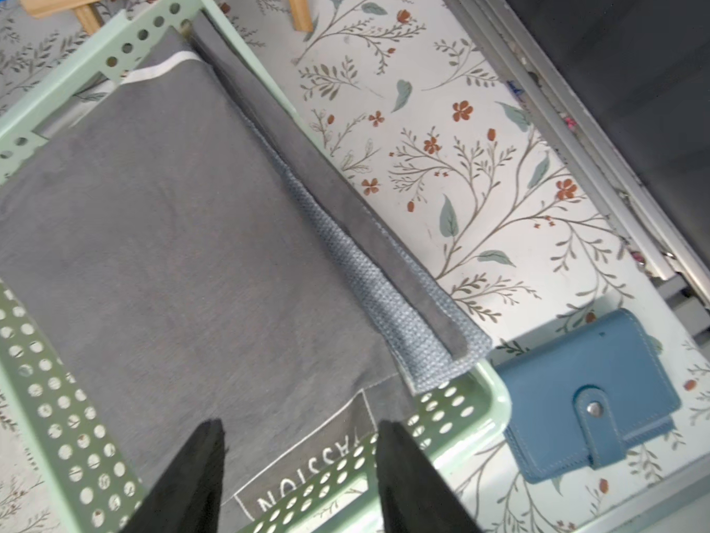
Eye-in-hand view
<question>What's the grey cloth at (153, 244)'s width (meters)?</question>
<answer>About 0.19 metres</answer>
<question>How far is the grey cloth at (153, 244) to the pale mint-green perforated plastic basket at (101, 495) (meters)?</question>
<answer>About 0.16 metres</answer>
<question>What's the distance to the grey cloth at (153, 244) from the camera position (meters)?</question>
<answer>About 0.24 metres</answer>
